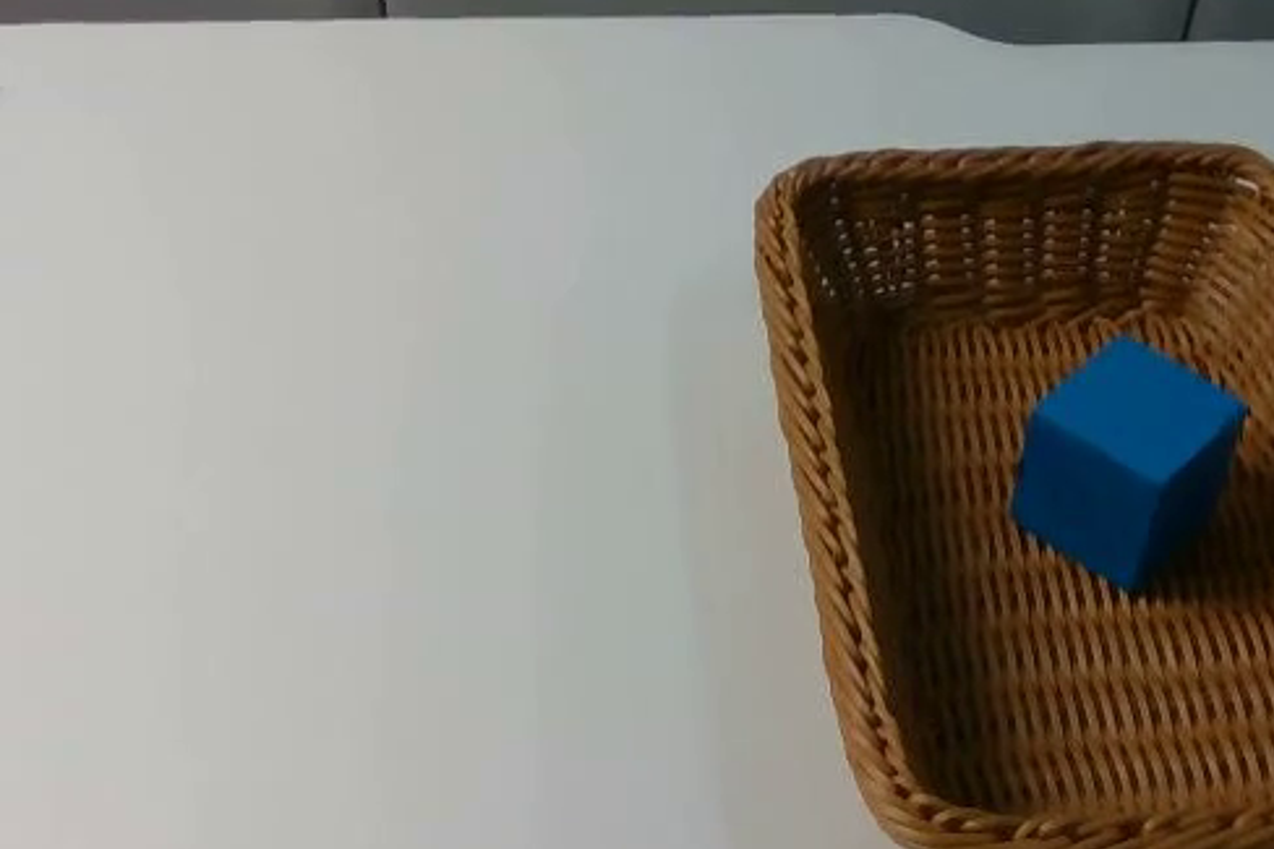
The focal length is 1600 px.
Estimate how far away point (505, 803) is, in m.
0.462
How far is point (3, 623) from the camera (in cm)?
49.5
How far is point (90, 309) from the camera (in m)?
0.592
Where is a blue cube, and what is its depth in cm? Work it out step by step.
Location: (1129, 453)
Endpoints: (1071, 556), (1176, 363)
Size in pixels = √((1176 - 1071)² + (556 - 363)²) = 220 px
Real size ≈ 6.9 cm
Depth = focal length · real size / size in pixels = 1600 · 6.9 / 220 = 50.2 cm
